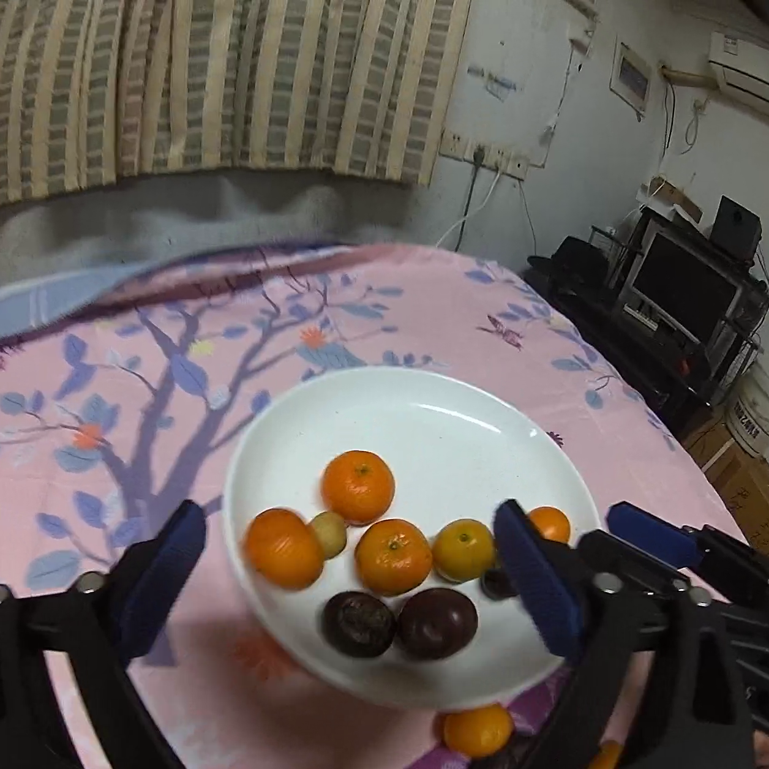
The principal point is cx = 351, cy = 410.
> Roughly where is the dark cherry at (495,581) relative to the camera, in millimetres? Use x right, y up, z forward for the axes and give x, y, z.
86, -105, 192
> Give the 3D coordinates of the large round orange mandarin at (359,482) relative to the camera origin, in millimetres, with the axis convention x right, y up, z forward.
6, -45, 212
